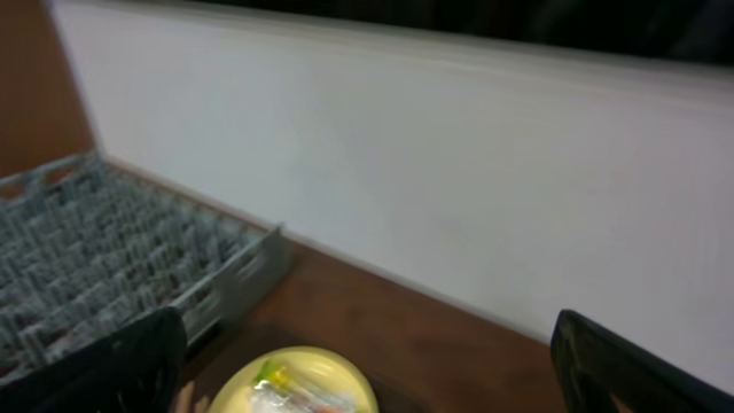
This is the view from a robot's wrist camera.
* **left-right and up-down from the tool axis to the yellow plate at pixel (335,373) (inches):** 1.5 to the left, 12.2 down
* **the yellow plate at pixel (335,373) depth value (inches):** 18.1
